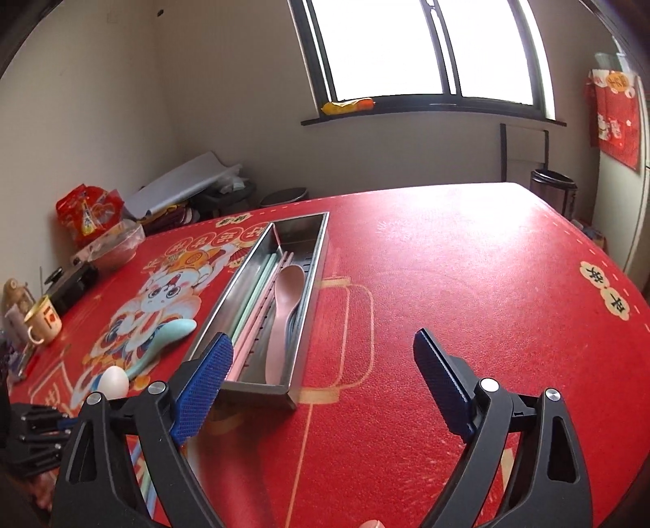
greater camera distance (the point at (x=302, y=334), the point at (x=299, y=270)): the point at (x=299, y=270)
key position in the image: not in the image
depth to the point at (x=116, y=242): 545 mm
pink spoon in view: yep
